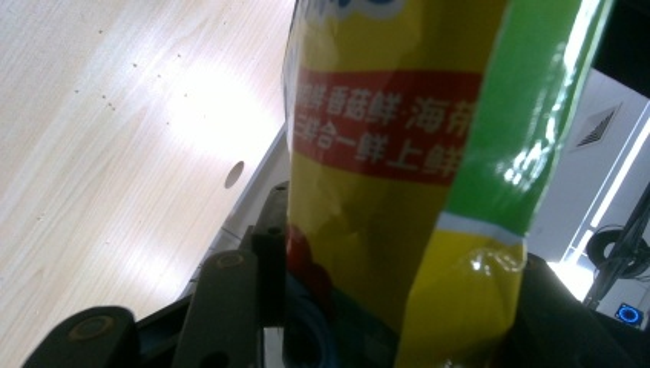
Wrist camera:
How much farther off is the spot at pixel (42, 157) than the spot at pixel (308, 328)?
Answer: Approximately 0.13 meters
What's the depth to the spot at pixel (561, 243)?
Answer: Approximately 3.39 meters
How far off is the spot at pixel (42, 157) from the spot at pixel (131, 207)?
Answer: Approximately 0.12 meters
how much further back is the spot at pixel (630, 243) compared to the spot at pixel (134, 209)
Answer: Approximately 1.54 meters
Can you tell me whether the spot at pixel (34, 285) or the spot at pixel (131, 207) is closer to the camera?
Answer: The spot at pixel (34, 285)
